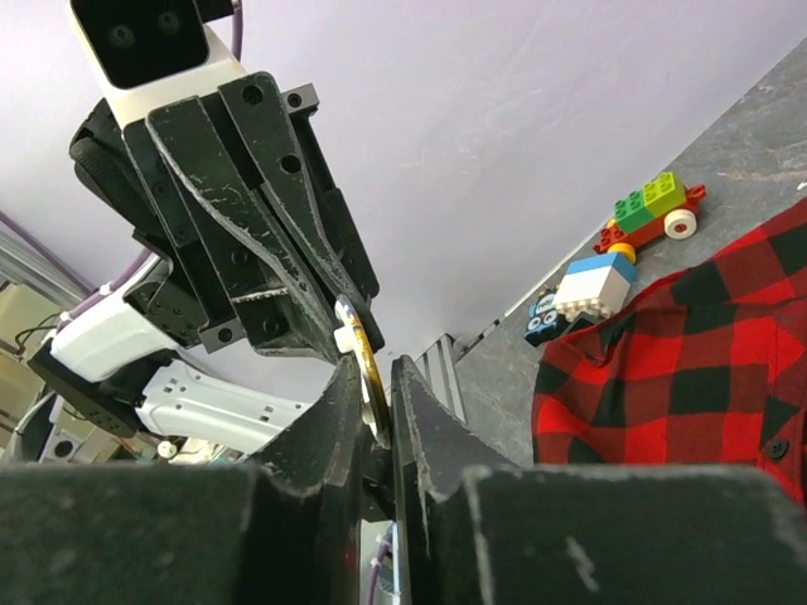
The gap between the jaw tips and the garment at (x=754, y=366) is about 0.324 m.
